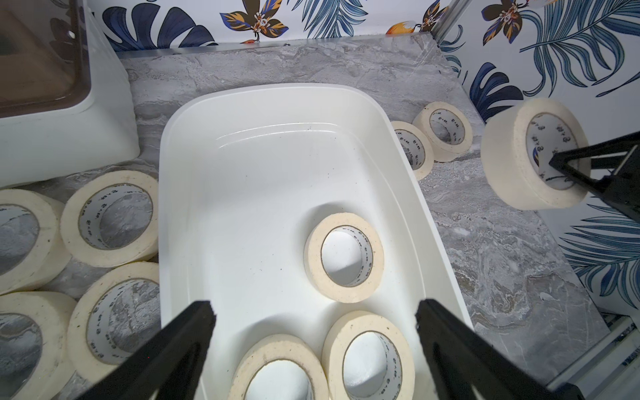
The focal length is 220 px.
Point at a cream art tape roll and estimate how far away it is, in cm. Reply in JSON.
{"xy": [536, 129], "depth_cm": 22.9}
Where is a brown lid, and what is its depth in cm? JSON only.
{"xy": [58, 74], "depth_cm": 20.6}
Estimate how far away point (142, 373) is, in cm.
6.3
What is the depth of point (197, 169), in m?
0.35
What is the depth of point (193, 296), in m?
0.27
